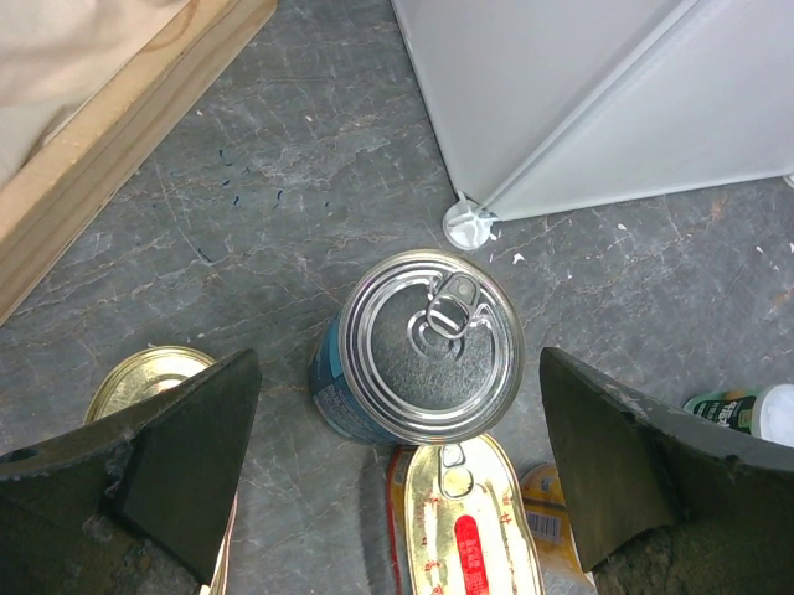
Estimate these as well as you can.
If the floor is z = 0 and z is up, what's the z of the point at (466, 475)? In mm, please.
40 millimetres
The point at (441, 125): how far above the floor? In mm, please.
17 millimetres
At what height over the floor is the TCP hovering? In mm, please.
159 millimetres
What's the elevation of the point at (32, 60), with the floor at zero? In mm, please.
49 millimetres
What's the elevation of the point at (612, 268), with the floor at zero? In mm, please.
0 millimetres
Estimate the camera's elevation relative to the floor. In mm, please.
301 millimetres
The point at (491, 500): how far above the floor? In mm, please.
40 millimetres
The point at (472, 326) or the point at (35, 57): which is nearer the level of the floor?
The point at (35, 57)
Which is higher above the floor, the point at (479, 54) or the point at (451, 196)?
The point at (479, 54)
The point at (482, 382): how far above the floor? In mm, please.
106 millimetres
